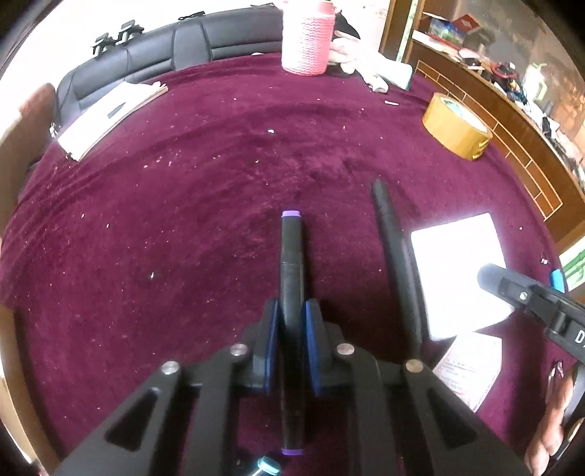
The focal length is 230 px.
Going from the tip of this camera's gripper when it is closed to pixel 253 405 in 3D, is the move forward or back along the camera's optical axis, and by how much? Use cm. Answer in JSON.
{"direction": "back", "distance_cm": 2.7}

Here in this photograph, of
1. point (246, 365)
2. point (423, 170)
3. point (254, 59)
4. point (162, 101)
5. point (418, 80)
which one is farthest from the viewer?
point (418, 80)

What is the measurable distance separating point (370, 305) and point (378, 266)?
0.094 ft

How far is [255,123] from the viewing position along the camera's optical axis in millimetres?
214

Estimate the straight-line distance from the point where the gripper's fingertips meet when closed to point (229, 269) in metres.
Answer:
0.045

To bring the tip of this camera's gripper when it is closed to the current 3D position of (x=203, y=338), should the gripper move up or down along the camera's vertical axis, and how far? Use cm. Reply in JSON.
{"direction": "down", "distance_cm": 2.0}

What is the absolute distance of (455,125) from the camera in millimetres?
205

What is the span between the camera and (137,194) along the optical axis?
0.164 metres

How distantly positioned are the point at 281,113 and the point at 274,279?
0.193 metres

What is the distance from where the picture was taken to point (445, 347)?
12.0 cm

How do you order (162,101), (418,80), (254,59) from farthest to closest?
(418,80) → (254,59) → (162,101)

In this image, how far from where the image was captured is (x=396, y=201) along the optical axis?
17.6cm

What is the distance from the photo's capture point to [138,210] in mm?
157

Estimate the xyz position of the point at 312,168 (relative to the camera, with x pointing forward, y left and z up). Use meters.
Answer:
(0.185, -0.018, 0.067)

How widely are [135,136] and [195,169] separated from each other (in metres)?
0.133

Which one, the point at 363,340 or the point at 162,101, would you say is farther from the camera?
the point at 162,101

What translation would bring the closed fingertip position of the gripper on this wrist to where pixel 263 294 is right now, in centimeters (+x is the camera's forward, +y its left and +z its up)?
(0.4, 1.7, 0.6)

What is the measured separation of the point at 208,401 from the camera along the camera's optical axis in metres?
0.051

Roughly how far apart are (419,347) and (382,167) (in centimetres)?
16.0

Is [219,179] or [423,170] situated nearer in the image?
[219,179]

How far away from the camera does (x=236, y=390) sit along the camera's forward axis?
62 millimetres

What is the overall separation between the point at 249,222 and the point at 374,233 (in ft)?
0.300

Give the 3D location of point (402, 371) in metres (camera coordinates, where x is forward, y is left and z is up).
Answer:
(0.062, -0.038, -0.043)

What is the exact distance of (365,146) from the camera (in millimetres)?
207

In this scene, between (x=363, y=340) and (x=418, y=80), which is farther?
(x=418, y=80)

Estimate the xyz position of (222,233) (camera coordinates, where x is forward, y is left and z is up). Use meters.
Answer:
(0.151, 0.048, 0.009)

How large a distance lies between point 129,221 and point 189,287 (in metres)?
0.087
